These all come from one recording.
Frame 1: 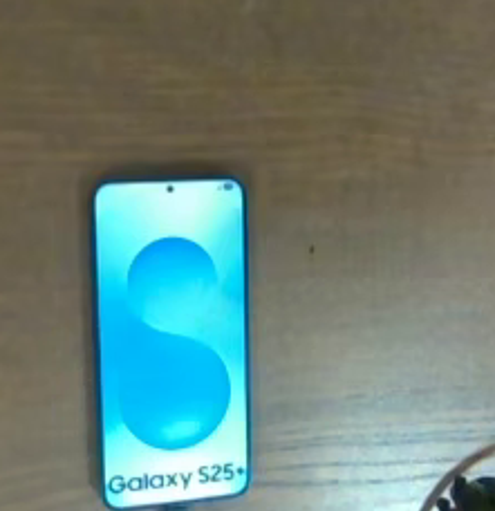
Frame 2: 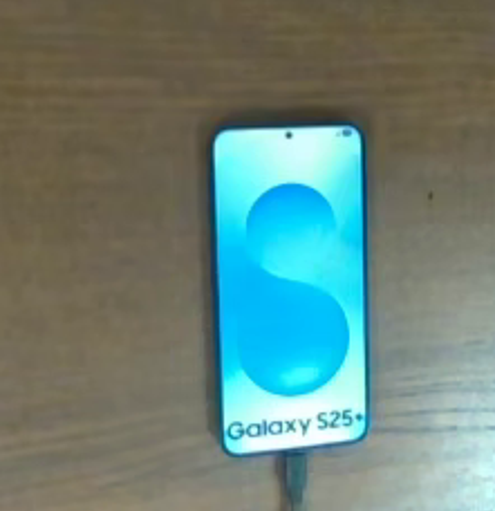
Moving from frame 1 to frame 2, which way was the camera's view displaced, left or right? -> left
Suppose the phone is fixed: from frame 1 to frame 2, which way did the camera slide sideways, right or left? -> left
